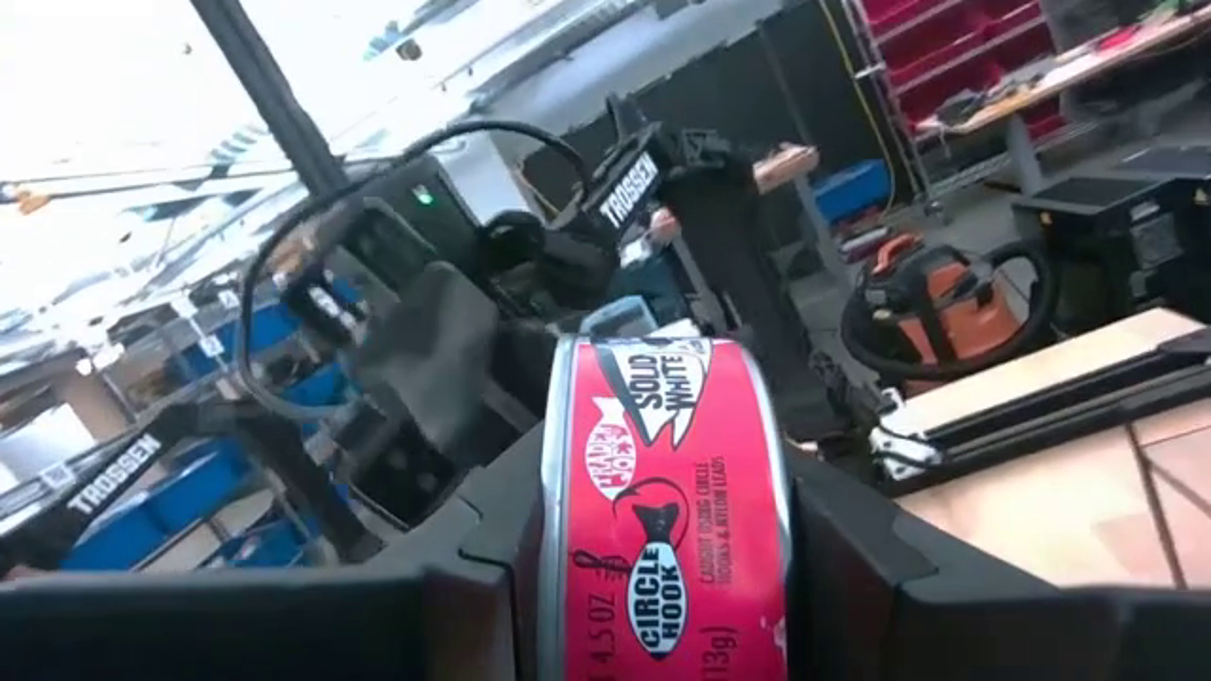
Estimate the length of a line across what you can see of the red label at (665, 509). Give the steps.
Physical size ≈ 2.7 cm
Edge pixels: (568, 509), (774, 509)
Apparent size = 774 - 568 = 206 px
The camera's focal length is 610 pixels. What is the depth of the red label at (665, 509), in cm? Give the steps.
Distance = focal length * physical size / apparent size = 610 * 2.7 / 206 = 8.0 cm
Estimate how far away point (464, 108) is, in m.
4.513
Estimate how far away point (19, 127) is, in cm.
306.4
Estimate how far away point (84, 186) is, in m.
3.273
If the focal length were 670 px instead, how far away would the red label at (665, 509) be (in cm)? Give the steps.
Distance = focal length * physical size / apparent size = 670 * 2.7 / 206 = 8.8 cm
